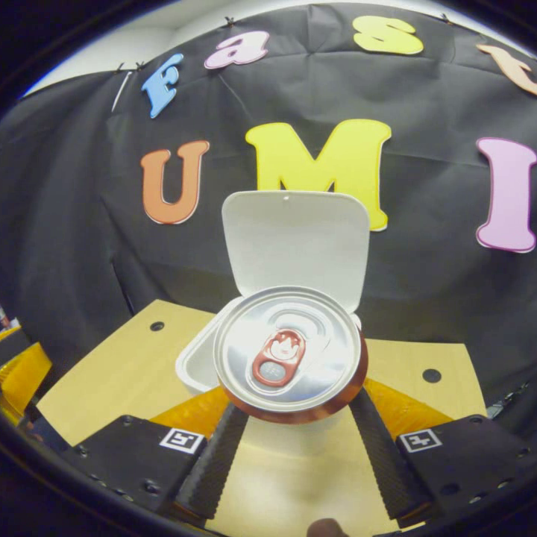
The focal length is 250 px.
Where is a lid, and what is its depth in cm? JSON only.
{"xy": [295, 232], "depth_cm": 26.3}
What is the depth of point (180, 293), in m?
0.79
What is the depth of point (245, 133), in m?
0.47
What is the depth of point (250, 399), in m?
0.09
